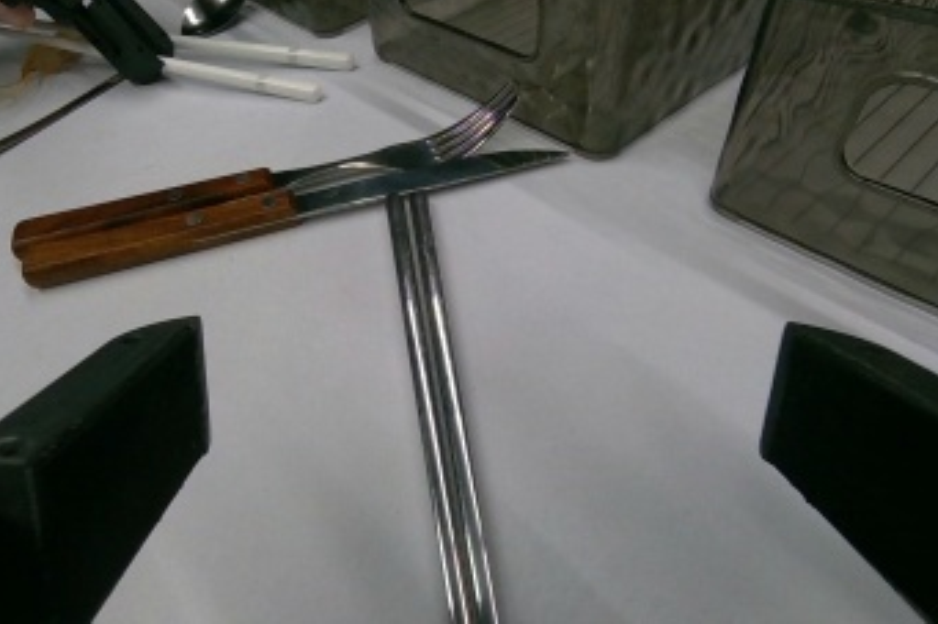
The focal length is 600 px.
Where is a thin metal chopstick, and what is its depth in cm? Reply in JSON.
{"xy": [466, 570], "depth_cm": 13.4}
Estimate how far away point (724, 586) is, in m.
0.13
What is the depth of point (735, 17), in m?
0.25
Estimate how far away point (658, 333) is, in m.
0.18
